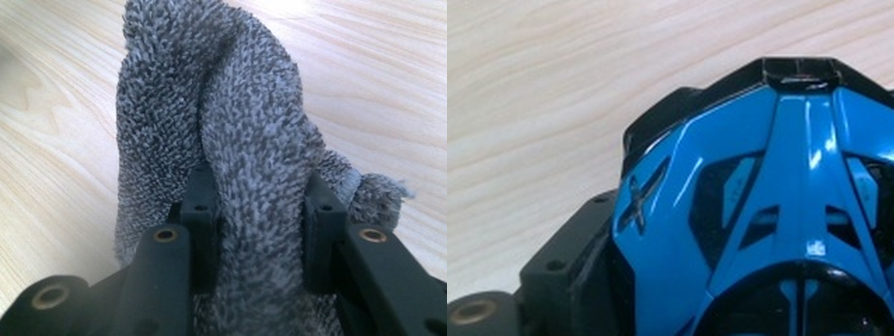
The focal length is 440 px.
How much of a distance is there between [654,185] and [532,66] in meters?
0.17

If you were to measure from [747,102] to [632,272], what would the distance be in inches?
1.32

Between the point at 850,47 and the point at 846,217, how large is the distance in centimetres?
17.4

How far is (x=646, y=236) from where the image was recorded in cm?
7.2

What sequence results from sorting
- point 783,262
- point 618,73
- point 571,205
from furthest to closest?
point 618,73 → point 571,205 → point 783,262

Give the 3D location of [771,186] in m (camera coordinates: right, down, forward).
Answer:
(0.016, 0.003, 0.068)

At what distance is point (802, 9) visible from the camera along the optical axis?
222 millimetres

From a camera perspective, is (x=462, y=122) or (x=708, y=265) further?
(x=462, y=122)

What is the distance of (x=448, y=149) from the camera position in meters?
0.20

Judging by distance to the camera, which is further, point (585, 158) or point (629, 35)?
point (629, 35)

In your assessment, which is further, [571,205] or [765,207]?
[571,205]

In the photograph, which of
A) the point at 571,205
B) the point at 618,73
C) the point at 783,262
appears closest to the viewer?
the point at 783,262

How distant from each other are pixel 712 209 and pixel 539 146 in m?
0.15

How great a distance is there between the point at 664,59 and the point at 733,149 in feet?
0.50

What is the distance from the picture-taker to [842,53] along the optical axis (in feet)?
0.69

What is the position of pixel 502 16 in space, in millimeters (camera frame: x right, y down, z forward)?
(-79, -72, 229)

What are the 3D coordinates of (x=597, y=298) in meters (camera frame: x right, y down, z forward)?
(-0.012, 0.021, 0.073)

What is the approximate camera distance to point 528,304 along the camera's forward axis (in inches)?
2.69

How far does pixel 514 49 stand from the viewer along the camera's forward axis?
222 mm

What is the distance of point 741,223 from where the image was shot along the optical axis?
69 mm

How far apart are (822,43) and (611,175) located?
12.2 cm

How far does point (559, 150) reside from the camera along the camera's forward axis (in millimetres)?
201

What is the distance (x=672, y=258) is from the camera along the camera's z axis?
2.76 inches
